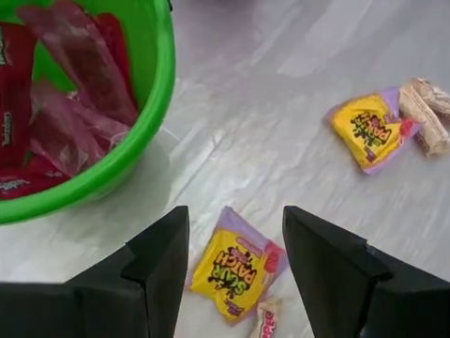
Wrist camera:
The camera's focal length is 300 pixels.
(1) Give your best guess for how wide the yellow sweet packet at (230, 272) is.
Solution: 6.0 cm, roughly.
